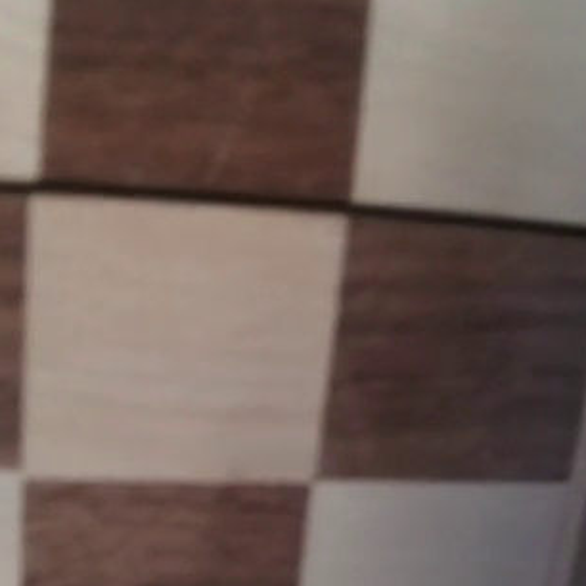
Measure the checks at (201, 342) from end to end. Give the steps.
Real size ≈ 3.1 cm
Edges: (27, 337), (331, 346)
Apparent size = sqrt((331 - 27)^2 + (346 - 337)^2) = 304 px
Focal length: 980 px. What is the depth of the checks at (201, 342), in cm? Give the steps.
Depth = focal length * real size / apparent size = 980 * 3.1 / 304 = 10.0 cm
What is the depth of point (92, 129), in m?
0.089
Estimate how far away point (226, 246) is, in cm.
9.4
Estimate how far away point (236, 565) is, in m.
0.104
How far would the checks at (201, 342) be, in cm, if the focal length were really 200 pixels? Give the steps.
Depth = focal length * real size / apparent size = 200 * 3.1 / 304 = 2.0 cm
